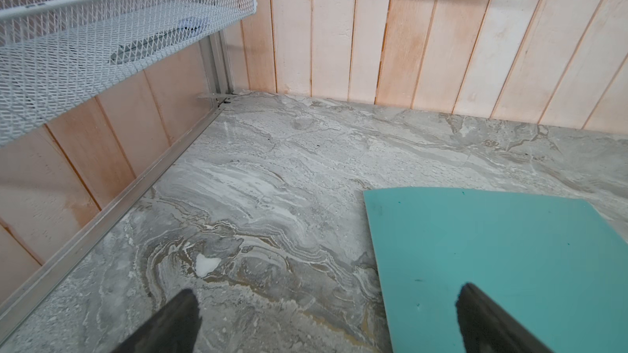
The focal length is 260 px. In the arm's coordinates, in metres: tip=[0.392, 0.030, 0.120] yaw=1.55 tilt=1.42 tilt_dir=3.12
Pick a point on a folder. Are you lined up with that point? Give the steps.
Folder: at (529, 265)
Where the gripper would land if lowered straight down: below the picture
Offset right in the picture ≈ 0.181 m
Offset up in the picture ≈ 0.083 m
Picture right, in the arm's axes = (cos(yaw), sin(yaw)) = (cos(1.55), sin(1.55)) = (0.021, 1.000)
Picture up, in the arm's axes = (-sin(yaw), cos(yaw)) = (-1.000, 0.021)
Move = offset right × picture right + offset up × picture up = 0.181 × (0.021, 1.000) + 0.083 × (-1.000, 0.021) = (-0.079, 0.183) m
Goal = tip + move = (0.392, 0.030) + (-0.079, 0.183) = (0.313, 0.213) m
Distance to move = √((-0.079)² + 0.183²) = 0.199 m
Lined up (within 0.02 m)? 0.199 ≥ 0.02, so no
